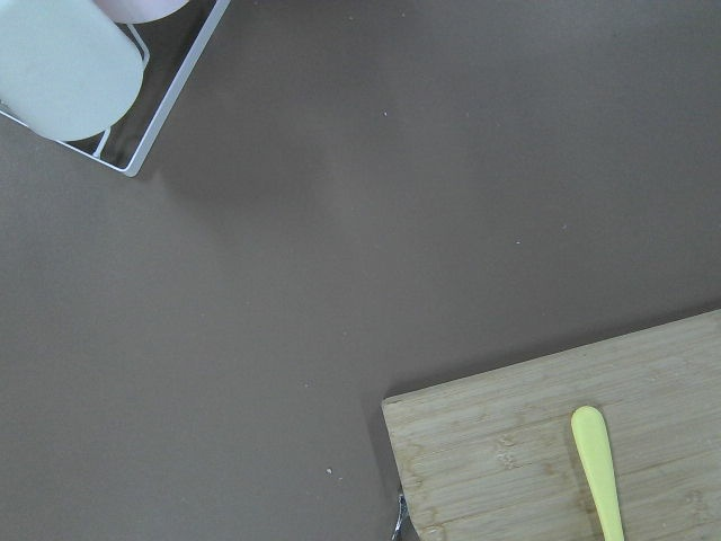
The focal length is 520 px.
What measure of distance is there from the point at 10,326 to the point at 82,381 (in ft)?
0.213

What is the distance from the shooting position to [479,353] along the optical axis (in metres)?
0.362

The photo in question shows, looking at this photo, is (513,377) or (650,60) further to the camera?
(650,60)

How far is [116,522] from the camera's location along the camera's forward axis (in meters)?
0.353

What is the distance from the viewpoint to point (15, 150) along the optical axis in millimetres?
373

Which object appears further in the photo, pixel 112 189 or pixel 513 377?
pixel 112 189

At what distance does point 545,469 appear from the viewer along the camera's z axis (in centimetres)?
33.8

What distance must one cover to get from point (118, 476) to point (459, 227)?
0.953ft

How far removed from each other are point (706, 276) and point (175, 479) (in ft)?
1.297

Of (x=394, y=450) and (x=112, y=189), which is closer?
(x=394, y=450)

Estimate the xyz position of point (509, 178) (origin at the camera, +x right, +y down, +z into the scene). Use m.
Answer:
(0.107, -0.067, 0.374)

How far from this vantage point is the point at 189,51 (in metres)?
0.371

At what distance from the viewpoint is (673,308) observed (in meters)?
0.366

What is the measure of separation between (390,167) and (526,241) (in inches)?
4.33

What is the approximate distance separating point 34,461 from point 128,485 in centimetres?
6.8

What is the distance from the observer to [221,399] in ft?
1.181

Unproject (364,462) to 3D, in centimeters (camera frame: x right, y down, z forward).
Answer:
(0.3, 12.9, 35.6)

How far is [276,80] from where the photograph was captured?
0.378m

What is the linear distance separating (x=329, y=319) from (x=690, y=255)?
25.9cm

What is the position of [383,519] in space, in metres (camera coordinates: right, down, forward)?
(0.016, 0.166, 0.353)

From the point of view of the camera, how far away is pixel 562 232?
370 mm
